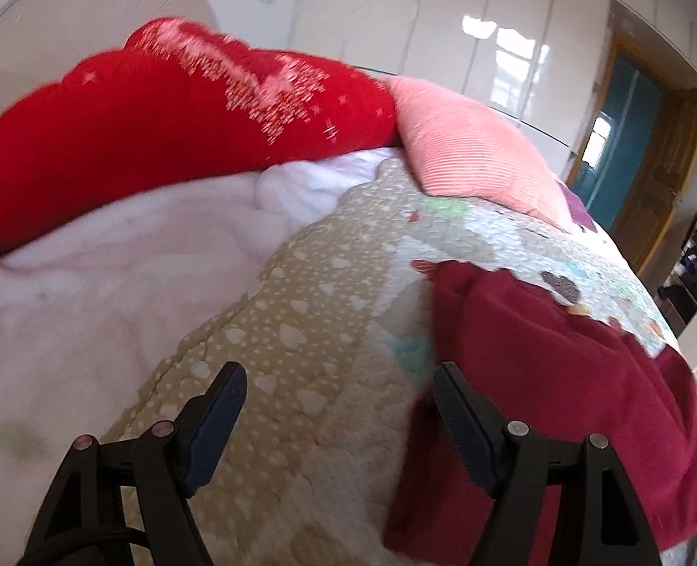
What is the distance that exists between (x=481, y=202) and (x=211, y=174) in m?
0.425

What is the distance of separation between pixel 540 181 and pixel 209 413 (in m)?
0.645

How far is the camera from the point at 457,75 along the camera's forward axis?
1.534 metres

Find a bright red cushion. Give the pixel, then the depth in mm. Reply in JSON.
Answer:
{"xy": [143, 119], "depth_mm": 216}

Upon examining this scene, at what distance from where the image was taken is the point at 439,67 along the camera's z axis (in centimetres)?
153.5

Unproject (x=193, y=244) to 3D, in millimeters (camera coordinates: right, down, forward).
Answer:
(-131, -33, 233)

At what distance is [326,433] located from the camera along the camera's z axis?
14.4cm

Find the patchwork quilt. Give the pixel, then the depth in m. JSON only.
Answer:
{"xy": [302, 308], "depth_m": 0.210}

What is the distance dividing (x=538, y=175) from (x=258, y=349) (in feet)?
1.953

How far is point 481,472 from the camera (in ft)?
0.211

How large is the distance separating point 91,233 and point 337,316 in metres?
0.245

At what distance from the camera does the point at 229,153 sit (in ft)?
1.033

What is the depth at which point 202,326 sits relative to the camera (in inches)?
6.86

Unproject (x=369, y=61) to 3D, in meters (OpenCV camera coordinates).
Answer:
(0.151, -1.482, 1.642)

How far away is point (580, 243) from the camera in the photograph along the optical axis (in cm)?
53.1

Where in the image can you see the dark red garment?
[565, 397]

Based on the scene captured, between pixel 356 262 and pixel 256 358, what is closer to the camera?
pixel 256 358

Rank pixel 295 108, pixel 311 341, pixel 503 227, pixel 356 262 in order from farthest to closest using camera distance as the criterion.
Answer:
pixel 503 227 → pixel 295 108 → pixel 356 262 → pixel 311 341

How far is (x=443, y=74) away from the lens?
61.21 inches

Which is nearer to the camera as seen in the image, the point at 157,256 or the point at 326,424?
the point at 326,424

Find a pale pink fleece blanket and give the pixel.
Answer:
[68,308]
